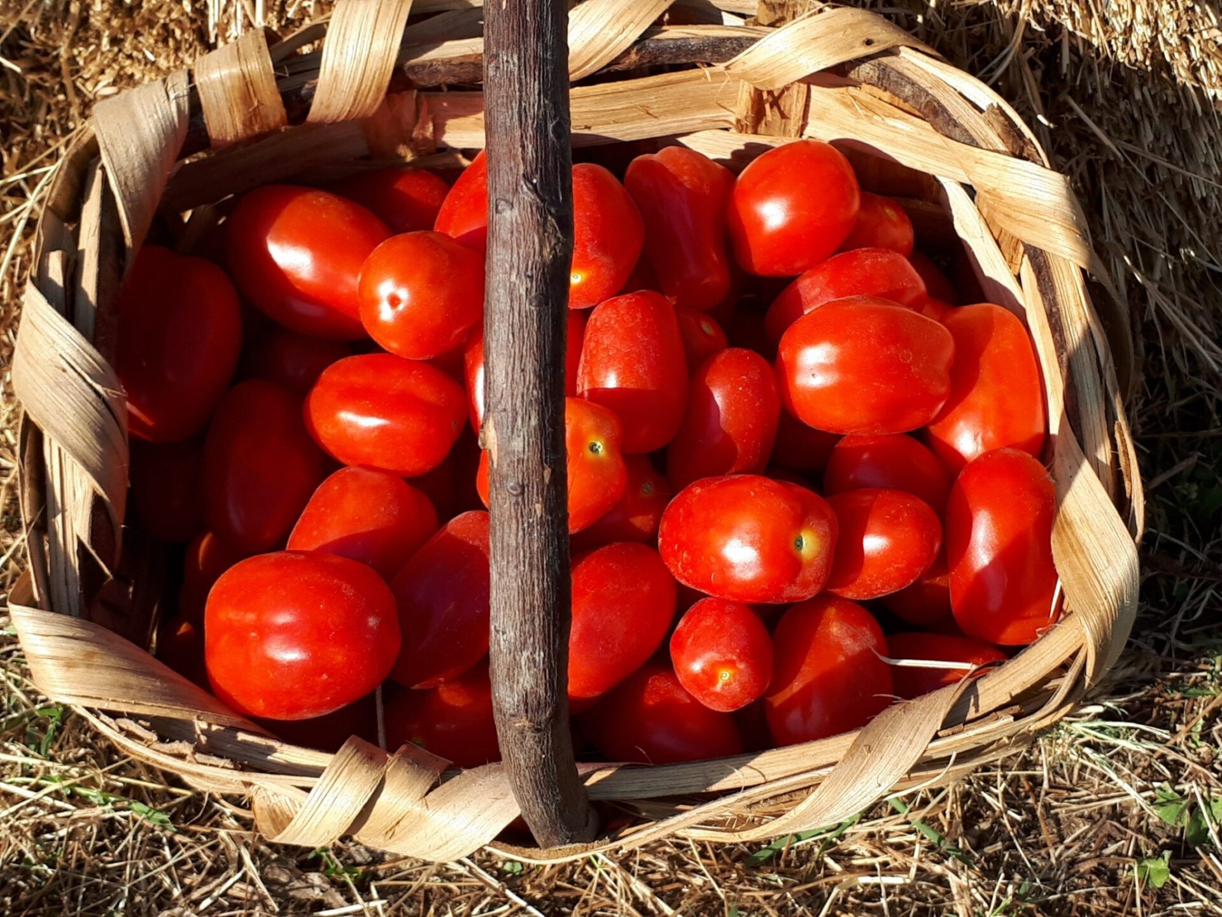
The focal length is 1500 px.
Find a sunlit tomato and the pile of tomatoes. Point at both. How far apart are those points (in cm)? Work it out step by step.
Sunlit tomato: pixel (176, 344), depth: about 49.7 cm
Pile of tomatoes: pixel (682, 434), depth: about 49.7 cm
Offset across the image: about 17.0 cm
Depth offset = 49.7 - 49.7 = 0.0 cm
Total distance = sqrt(offset across the image^2 + depth offset^2) = sqrt(17.0^2 + 0.0^2) = 17.0 cm
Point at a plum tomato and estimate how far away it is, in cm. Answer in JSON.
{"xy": [1002, 549], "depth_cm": 47.4}
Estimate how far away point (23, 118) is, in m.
0.601
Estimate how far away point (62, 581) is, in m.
0.446
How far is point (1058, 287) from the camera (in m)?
0.493
